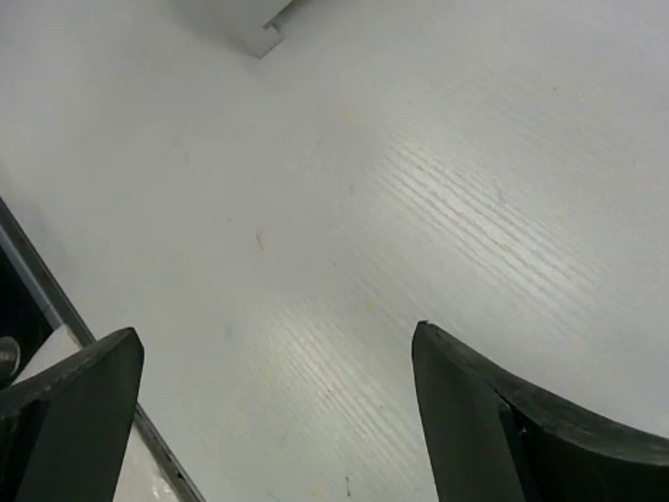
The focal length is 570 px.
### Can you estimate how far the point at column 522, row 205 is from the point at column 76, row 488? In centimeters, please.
22.5

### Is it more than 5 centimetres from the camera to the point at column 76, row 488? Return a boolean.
true

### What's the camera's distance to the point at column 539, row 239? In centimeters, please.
26.2

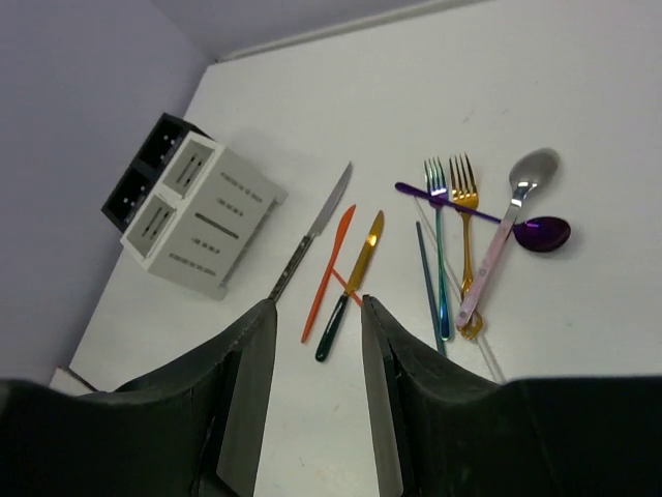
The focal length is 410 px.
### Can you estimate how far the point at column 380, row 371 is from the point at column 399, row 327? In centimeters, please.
2.1

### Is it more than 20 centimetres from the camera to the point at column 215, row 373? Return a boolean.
false

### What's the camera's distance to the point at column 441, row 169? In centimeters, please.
49.5

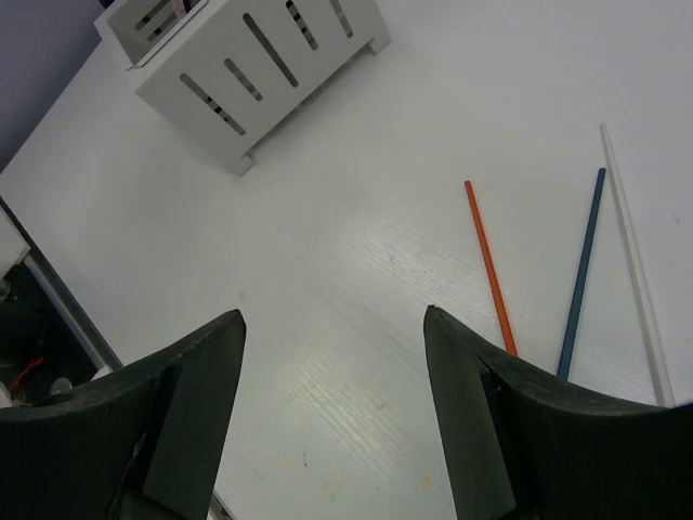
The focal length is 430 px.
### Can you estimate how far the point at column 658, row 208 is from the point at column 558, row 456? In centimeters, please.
27.7

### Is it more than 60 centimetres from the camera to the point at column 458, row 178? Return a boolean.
false

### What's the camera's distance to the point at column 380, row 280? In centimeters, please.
32.2

